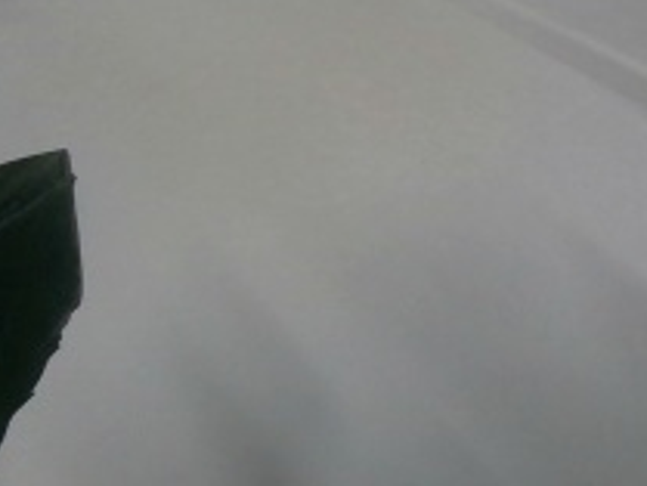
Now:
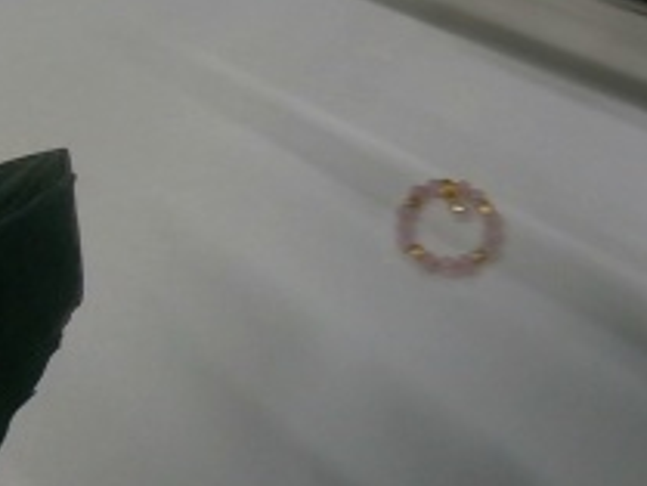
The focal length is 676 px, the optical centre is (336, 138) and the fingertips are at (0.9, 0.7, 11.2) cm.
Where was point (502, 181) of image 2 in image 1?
out of view
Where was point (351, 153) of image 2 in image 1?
[638, 80]
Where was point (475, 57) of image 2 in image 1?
out of view
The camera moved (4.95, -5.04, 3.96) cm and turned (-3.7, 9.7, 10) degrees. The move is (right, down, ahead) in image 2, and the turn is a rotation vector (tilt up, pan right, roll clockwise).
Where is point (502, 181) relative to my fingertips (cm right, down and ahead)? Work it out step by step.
Same point in image 1: out of view, so can't triangulate
Depth ≈ 17.6 cm
Right of the camera = (x − centre x) × depth / focal length = (502 − 336) × 17.6 / 676 = 4.3 cm
Down from the camera = (y − centre y) × depth / focal length = (181 − 138) × 17.6 / 676 = 1.1 cm
Offset = (right, down, depth) − fingertips = (4.3, 1.1, 17.6) − (0.9, 0.7, 11.2) = (3.4, 0.4, 6.4) cm
Between the fingers? no
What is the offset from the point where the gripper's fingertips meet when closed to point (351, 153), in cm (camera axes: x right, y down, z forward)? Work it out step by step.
Same point in image 1: (638, 80)
Lens distortion: small
Without the rotation = (638, 80) rotated by (3.7, -9.7, -10) degrees = (495, 1)
Disparity in y = 1 − 153 = -152 px
Pixels from centre = 1 − 138 = -137 px
Depth = (focal length × move down − pixels from centre × move ahead) / disparity = (676 × (-5.04) − (-137) × 3.96) / (-152) = (-3407.04 − (-542.52)) / (-152) = -2864.52 / (-152) = 18.8 cm
Right of the camera = (x − centre x) × depth / focal length = (351 − 336) × 18.8 / 676 = 0.4 cm
Down from the camera = (y − centre y) × depth / focal length = (153 − 138) × 18.8 / 676 = 0.4 cm
Offset = (right, down, depth) − fingertips = (0.4, 0.4, 18.8) − (0.9, 0.7, 11.2) = (-0.5, -0.3, 7.6) cm
Between the fingers? no
